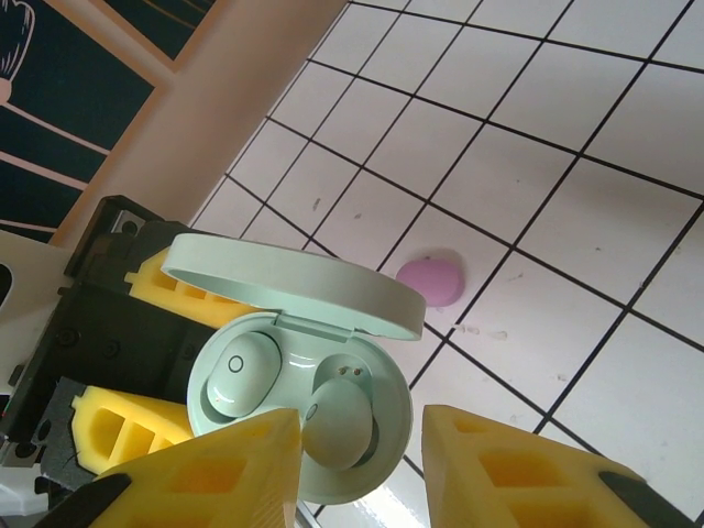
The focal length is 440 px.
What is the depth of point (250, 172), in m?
0.59
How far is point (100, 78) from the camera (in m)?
0.53
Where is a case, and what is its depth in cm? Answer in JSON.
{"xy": [286, 363], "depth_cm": 10.9}
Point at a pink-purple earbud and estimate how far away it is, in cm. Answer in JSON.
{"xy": [431, 281], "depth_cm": 40.3}
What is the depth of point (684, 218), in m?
0.32
